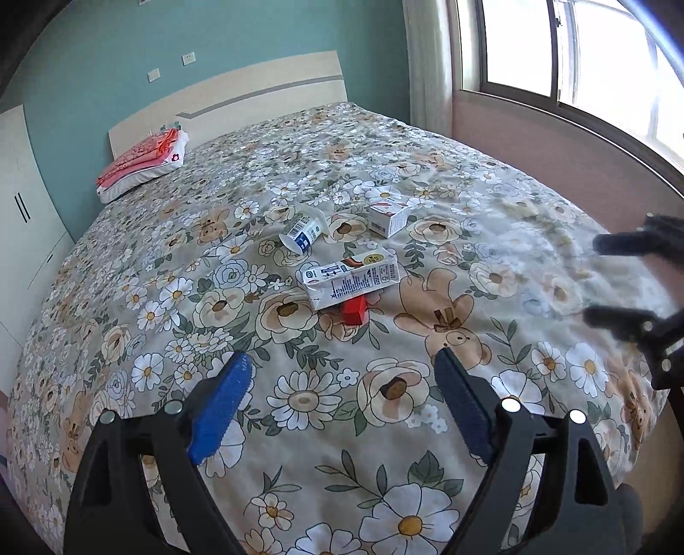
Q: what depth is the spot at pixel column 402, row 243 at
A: ~0.412 metres
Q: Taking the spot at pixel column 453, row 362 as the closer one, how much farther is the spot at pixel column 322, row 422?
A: ~0.132 metres
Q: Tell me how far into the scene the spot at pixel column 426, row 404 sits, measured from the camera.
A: ~0.223 metres
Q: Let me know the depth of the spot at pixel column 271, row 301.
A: ~0.355 metres
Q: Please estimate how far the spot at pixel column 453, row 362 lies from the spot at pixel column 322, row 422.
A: ~0.180 metres
